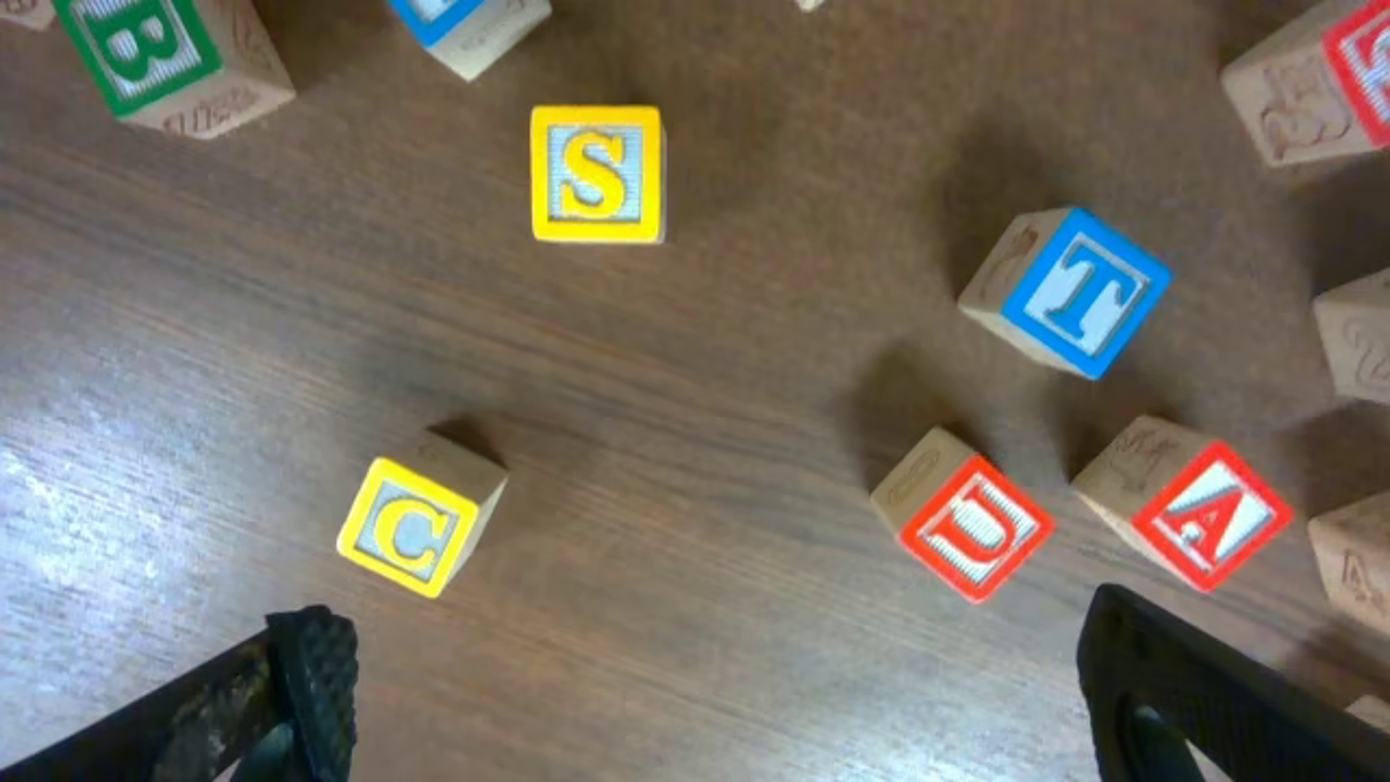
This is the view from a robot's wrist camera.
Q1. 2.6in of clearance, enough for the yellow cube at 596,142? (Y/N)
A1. Y

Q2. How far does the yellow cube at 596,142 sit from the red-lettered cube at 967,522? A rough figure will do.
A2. ~5in

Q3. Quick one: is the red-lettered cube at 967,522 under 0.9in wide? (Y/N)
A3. N

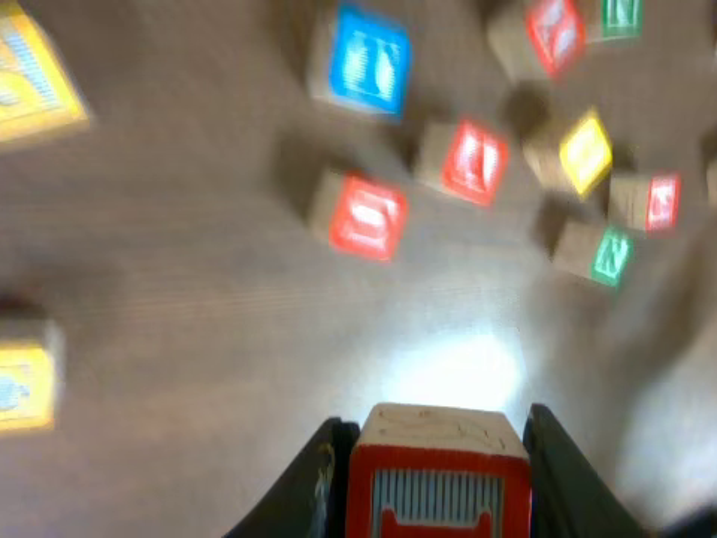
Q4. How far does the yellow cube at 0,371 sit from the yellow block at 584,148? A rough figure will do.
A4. ~11in

